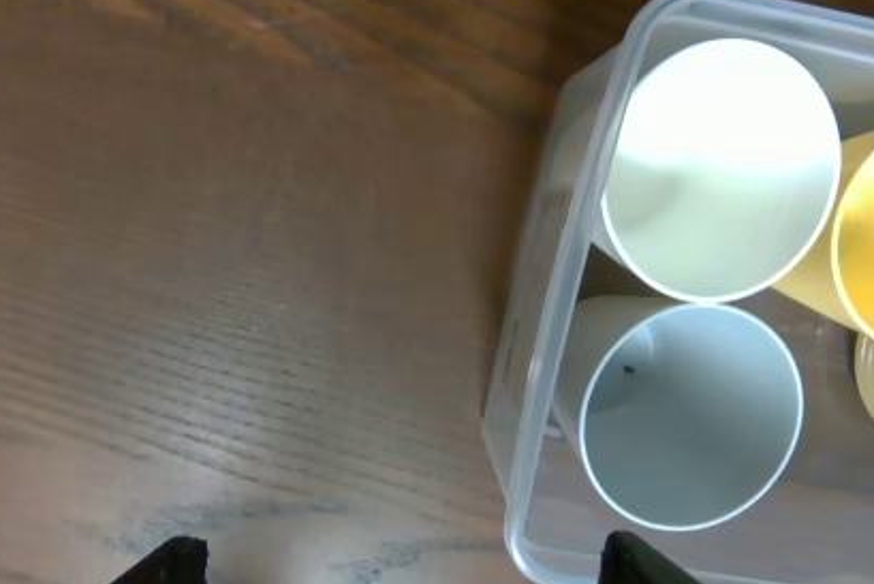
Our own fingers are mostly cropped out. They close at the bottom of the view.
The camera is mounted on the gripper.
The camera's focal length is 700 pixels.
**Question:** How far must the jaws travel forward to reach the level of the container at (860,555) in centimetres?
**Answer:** Roughly 18.8 centimeters.

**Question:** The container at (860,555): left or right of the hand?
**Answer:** Right.

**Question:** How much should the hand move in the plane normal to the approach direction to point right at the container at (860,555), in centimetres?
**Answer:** Right 23.7 centimeters, down 18.3 centimeters.

